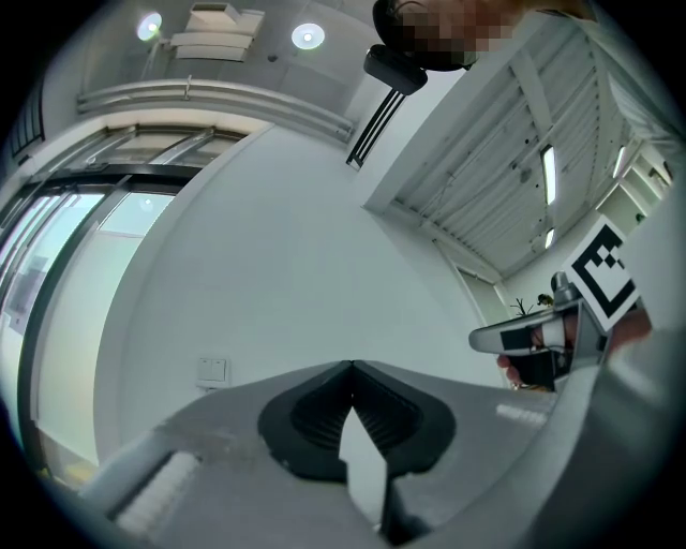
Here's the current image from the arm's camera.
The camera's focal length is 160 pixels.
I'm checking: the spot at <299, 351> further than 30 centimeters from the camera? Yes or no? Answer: Yes.
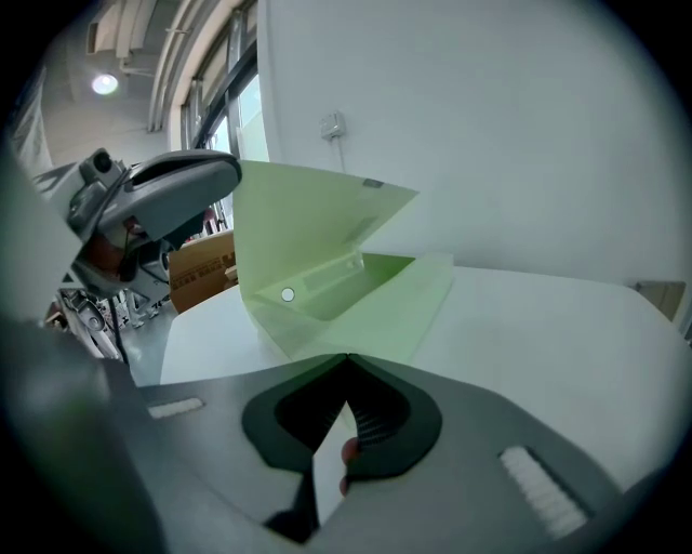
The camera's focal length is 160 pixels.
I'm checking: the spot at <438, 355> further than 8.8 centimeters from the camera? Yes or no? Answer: Yes.
